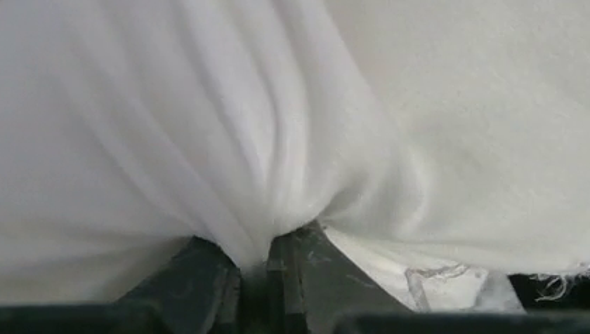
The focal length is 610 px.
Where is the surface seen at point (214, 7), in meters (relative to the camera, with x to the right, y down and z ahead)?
(-0.016, -0.032, 0.117)

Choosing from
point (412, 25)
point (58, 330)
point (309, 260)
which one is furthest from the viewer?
point (412, 25)

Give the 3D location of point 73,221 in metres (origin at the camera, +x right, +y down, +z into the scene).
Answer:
(-0.047, 0.011, 0.128)

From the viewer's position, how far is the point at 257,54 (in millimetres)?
114

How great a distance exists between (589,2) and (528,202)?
44 millimetres

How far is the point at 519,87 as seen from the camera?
123mm

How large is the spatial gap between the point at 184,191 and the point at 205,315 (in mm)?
45

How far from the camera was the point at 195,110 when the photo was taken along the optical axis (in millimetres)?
113

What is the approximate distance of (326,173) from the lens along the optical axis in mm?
114

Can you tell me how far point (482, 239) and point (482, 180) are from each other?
0.015 meters

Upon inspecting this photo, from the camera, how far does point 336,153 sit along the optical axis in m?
0.114

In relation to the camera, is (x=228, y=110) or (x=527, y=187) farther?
(x=527, y=187)

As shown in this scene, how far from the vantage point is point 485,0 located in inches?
4.64

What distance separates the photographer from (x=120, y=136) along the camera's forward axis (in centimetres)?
11.9

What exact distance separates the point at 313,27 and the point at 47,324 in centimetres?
9.1

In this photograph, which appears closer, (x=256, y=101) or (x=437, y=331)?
(x=437, y=331)

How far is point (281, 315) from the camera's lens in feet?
0.252

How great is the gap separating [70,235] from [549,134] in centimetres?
10.4

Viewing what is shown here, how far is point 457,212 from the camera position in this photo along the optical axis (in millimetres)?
133

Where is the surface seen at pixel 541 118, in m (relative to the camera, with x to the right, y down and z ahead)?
(0.051, -0.010, 0.126)

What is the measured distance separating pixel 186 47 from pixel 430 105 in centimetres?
5.1

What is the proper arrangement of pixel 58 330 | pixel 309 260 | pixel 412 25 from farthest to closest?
1. pixel 412 25
2. pixel 309 260
3. pixel 58 330

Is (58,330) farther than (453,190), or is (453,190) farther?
(453,190)
